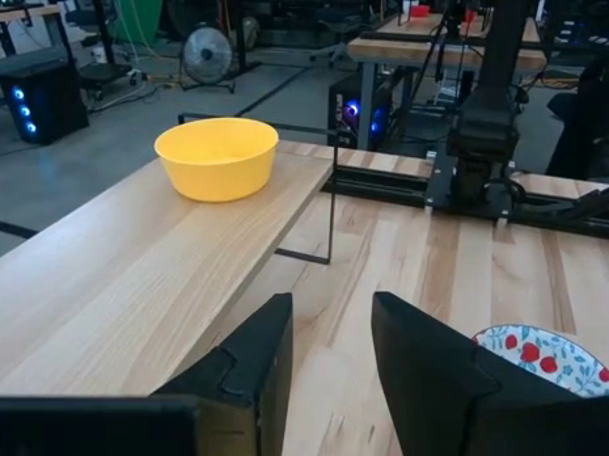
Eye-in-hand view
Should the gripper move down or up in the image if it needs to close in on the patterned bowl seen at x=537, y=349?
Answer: down
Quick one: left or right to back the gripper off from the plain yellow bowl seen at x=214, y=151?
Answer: right
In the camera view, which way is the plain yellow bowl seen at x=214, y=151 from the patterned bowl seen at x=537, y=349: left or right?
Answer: left
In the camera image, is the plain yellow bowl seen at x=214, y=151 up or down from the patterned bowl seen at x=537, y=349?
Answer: up
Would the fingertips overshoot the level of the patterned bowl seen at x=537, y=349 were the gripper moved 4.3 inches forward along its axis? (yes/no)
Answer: no
